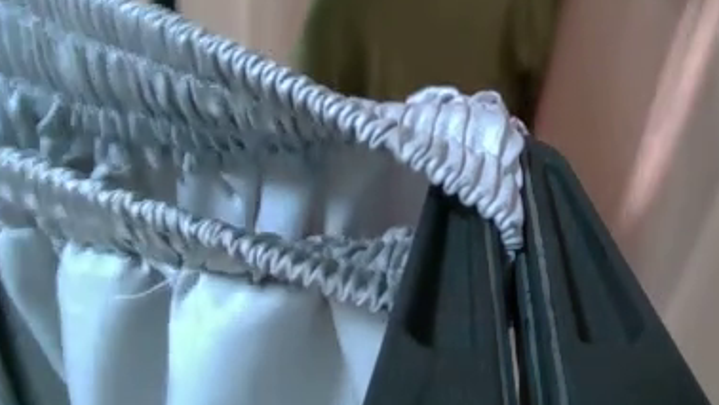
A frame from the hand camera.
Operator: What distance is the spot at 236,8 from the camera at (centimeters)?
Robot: About 77.5 cm
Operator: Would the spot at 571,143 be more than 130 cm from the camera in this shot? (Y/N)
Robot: N
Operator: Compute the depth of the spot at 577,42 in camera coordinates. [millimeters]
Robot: About 527 mm
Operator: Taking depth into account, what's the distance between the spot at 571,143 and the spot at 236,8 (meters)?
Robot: About 0.442 m
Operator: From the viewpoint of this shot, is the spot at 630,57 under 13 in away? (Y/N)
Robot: N
